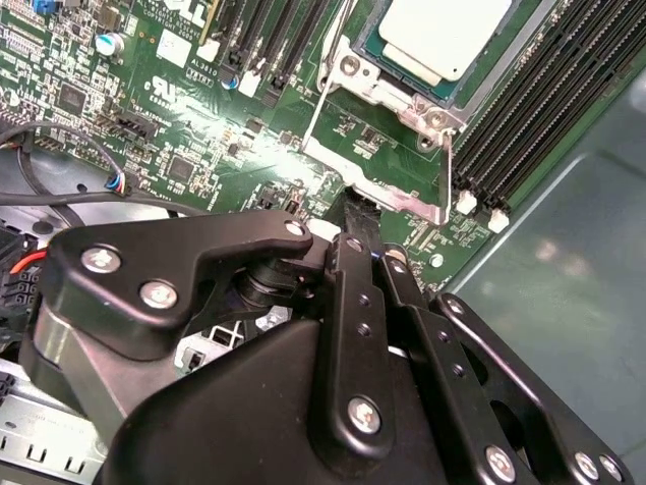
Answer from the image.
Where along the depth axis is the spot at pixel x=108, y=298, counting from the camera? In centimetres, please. around 6.4 cm
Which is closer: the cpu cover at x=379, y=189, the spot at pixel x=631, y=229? the spot at pixel x=631, y=229
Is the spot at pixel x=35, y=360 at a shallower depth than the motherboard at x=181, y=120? yes
